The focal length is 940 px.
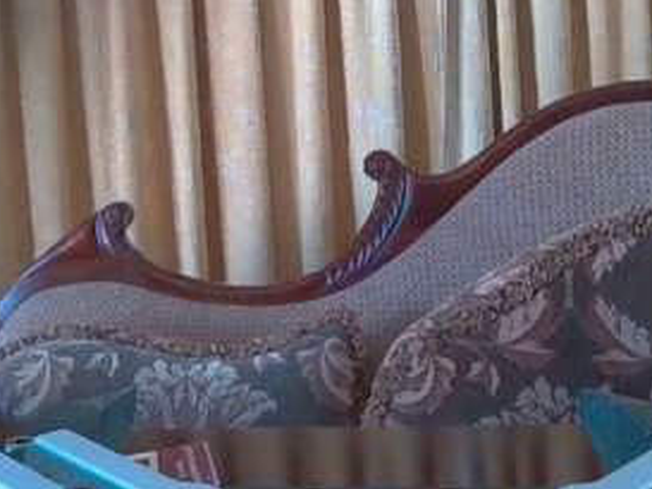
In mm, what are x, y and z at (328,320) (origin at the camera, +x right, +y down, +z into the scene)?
(4, 139, 1739)

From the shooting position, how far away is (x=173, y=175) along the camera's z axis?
249.8 centimetres

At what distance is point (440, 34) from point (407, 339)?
1.003 metres

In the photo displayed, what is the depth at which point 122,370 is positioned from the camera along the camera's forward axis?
1694 millimetres

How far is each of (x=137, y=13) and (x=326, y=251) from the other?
0.805m

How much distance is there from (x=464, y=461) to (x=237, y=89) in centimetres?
189.2

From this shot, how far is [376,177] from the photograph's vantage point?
1894 mm

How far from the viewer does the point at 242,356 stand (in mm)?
1728

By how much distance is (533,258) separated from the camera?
1634 mm

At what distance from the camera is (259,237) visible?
2.466 m

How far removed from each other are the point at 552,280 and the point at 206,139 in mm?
1165

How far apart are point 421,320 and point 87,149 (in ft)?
4.075

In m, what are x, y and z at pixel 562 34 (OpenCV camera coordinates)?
(0.601, -0.537, 2.362)

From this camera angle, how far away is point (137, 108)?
2475mm

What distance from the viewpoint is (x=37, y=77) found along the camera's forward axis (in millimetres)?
2506

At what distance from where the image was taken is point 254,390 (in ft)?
5.512

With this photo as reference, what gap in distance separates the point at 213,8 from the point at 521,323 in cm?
126.6

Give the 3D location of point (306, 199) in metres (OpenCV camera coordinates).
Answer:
(-0.051, -0.122, 2.458)
